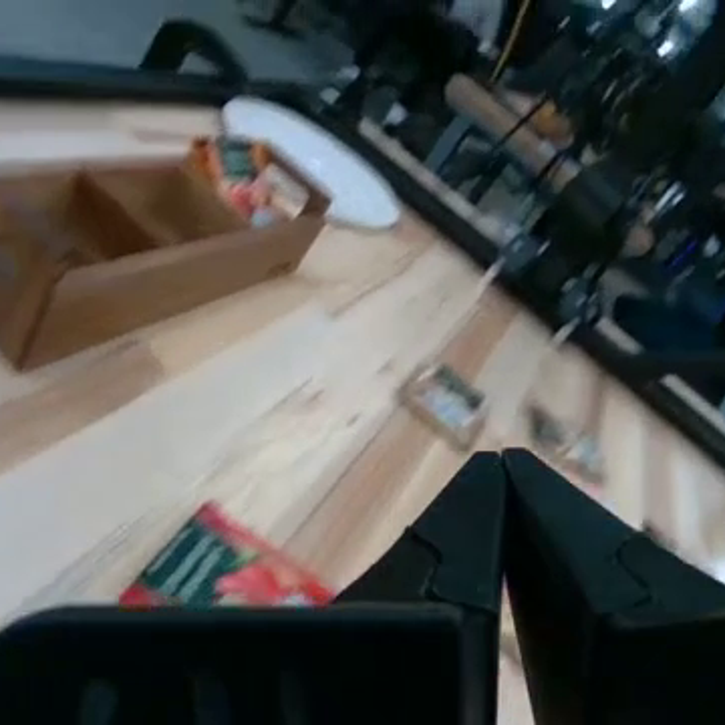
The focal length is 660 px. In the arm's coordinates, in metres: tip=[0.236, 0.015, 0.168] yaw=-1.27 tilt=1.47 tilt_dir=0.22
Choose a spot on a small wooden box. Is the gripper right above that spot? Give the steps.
Small wooden box: pixel (67, 254)
Going straight down, the gripper lands: below the picture
Gap right in the picture ≈ -0.121 m
Gap up in the picture ≈ 0.160 m
Picture right, in the arm's axes = (cos(yaw), sin(yaw)) = (cos(-1.27), sin(-1.27)) = (0.296, -0.955)
Picture up, in the arm's axes = (-sin(yaw), cos(yaw)) = (0.955, 0.296)
Move = gap right × picture right + gap up × picture up = -0.121 × (0.296, -0.955) + 0.160 × (0.955, 0.296) = (0.117, 0.163) m
Goal = tip + move = (0.236, 0.015) + (0.117, 0.163) = (0.353, 0.178) m
Distance to move = √(0.117² + 0.163²) = 0.201 m
Lined up (within 0.02 m)? 0.201 ≥ 0.02, so no
